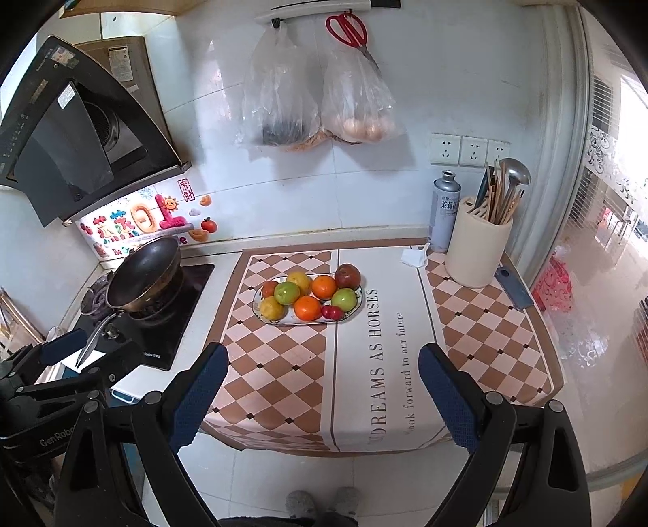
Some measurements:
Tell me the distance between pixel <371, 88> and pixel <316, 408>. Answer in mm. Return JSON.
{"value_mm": 674}
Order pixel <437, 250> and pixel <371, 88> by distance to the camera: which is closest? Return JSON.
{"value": "pixel <371, 88>"}
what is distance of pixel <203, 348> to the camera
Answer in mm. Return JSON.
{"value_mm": 572}
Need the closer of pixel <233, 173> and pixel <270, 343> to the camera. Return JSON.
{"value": "pixel <270, 343>"}
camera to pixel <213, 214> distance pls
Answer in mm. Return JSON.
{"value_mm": 766}
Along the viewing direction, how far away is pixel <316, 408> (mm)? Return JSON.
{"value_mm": 451}
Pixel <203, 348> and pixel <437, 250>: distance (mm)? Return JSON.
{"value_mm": 728}
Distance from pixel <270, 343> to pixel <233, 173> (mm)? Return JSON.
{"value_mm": 492}
